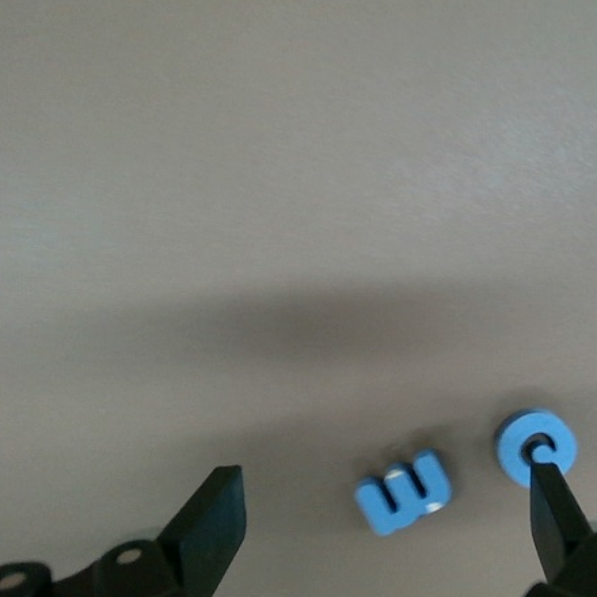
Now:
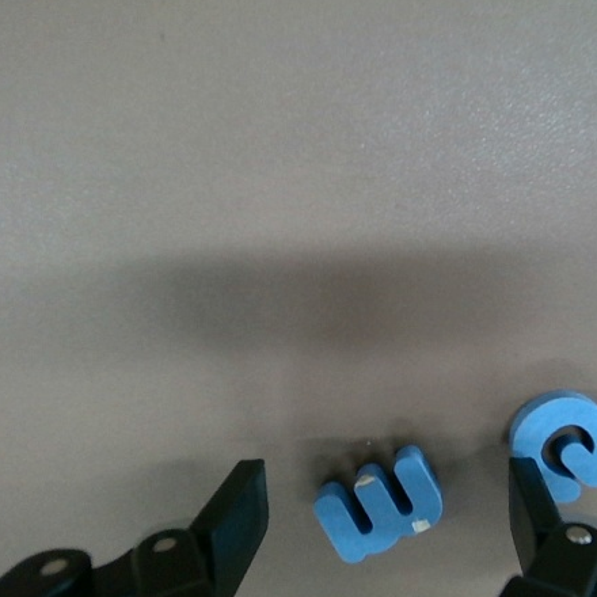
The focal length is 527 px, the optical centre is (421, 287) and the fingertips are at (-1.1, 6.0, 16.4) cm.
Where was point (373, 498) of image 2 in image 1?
[397, 487]
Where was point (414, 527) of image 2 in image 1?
[429, 507]
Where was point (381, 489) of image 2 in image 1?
[404, 479]
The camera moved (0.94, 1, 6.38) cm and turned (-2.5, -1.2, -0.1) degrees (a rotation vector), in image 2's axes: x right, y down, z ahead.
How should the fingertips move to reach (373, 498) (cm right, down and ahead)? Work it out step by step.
Same point in image 1: (397, 487)
Lens distortion: small
Corrected for the turn = (397, 487) rotated by (2.5, 1.2, 0.1) degrees = (408, 461)
Parallax in y = 461 - 498 = -37 px
Pixels from centre = 461 - 287 = 174 px
Depth = (focal length * move down - pixels from centre * move ahead) / parallax = (527 * 1 - 174 * 6.38) / (-37) = (527 - 1110.12) / (-37) = -583.12 / (-37) = 15.8 cm
Right of the camera = (x - centre x) * depth / focal length = (373 - 421) * 15.8 / 527 = -1.4 cm
Down from the camera = (y - centre y) * depth / focal length = (498 - 287) * 15.8 / 527 = 6.3 cm
Offset = (right, down, depth) - fingertips = (-1.4, 6.3, 15.8) - (-1.1, 6.0, 16.4) = (-0.3, 0.3, -0.6) cm
Is that point where the fingertips would close? yes
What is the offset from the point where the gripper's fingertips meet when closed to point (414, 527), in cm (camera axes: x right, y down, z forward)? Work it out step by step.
Same point in image 1: (429, 507)
Lens distortion: small
Corrected for the turn = (429, 507) rotated by (2.5, 1.2, 0.1) degrees = (439, 481)
Parallax in y = 481 - 527 = -46 px
Pixels from centre = 481 - 287 = 194 px
Depth = (focal length * move down - pixels from centre * move ahead) / parallax = (527 * 1 - 194 * 6.38) / (-46) = (527 - 1237.72) / (-46) = -710.72 / (-46) = 15.5 cm
Right of the camera = (x - centre x) * depth / focal length = (414 - 421) * 15.5 / 527 = -0.2 cm
Down from the camera = (y - centre y) * depth / focal length = (527 - 287) * 15.5 / 527 = 7.1 cm
Offset = (right, down, depth) - fingertips = (-0.2, 7.1, 15.5) - (-1.1, 6.0, 16.4) = (0.9, 1.1, -0.9) cm
Is that point where the fingertips would close? maybe
